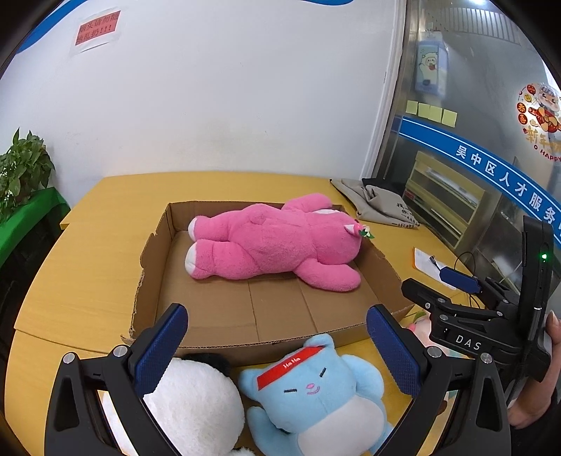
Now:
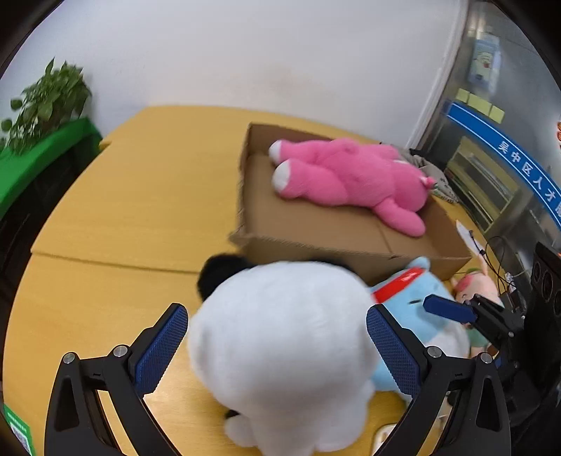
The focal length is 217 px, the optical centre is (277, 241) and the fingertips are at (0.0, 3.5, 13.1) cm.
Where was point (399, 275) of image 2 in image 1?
[285, 359]
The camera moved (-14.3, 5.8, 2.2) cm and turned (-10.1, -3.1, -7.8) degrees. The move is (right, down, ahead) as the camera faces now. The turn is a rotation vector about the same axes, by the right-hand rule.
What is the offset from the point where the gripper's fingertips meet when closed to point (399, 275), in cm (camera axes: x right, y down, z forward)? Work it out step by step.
Same point in image 1: (285, 359)
Lens distortion: too large to triangulate
Depth by eye ~ 23.6 cm
Right of the camera ~ 15.1 cm
Down from the camera ~ 4.1 cm
From the fingertips = (right, down, depth) - fingertips = (15.1, 4.1, 23.6) - (0.0, 3.5, 13.1) = (15.1, 0.6, 10.5) cm
Between the fingers? no
